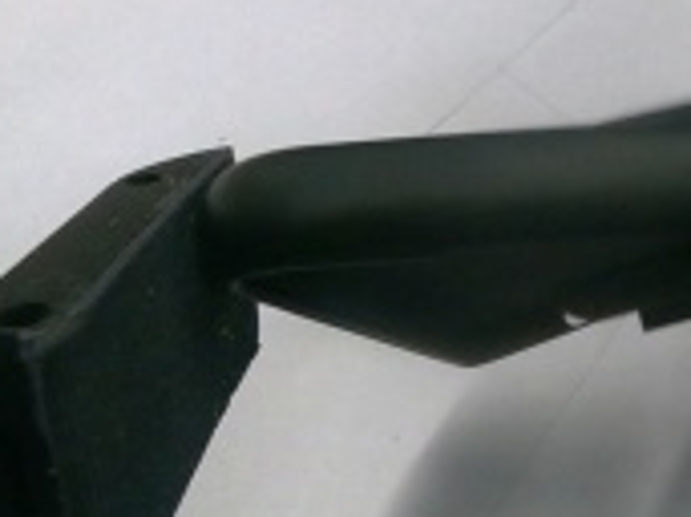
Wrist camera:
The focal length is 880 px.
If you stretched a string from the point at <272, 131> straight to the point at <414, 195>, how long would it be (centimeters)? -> About 21.6 cm.
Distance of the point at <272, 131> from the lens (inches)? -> About 11.7 in.
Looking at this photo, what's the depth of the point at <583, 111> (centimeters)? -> About 33.0 cm.
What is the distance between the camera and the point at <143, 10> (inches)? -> About 12.4 in.
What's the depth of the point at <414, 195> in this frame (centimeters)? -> About 8.6 cm.
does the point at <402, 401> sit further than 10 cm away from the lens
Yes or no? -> Yes.
